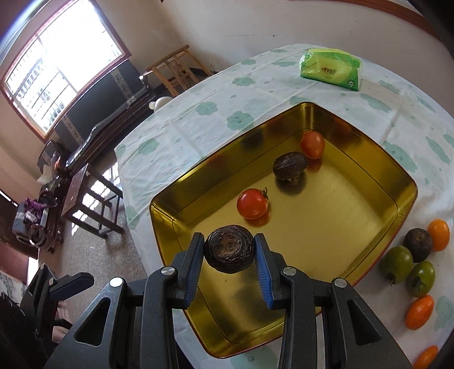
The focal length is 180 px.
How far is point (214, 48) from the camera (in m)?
1.323
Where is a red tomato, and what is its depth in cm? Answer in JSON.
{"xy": [252, 201], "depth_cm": 16.9}
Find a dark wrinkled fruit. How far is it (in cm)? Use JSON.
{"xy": [229, 246], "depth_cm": 10.6}
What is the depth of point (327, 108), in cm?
23.4
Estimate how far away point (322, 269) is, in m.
0.137
